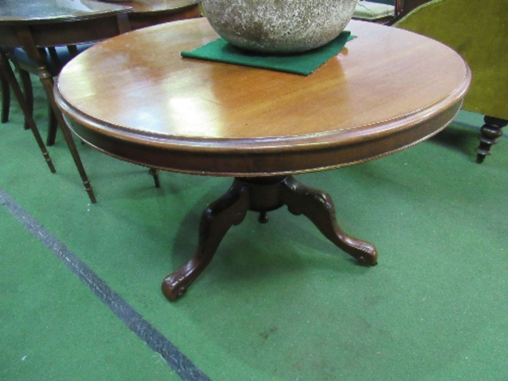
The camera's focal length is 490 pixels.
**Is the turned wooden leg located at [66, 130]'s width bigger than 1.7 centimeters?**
yes

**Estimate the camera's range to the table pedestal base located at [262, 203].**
168 centimeters

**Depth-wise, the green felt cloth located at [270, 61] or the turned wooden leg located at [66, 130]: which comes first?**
the green felt cloth

